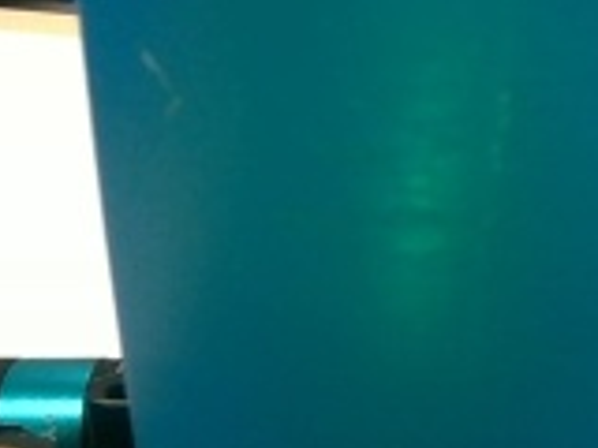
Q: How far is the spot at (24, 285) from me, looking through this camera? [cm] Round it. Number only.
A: 23
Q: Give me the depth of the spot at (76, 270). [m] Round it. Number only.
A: 0.24
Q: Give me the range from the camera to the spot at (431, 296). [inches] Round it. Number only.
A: 2
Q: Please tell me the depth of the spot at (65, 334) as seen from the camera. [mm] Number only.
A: 216
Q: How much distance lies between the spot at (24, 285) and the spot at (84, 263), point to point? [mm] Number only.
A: 18
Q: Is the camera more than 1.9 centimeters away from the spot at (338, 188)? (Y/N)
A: Y
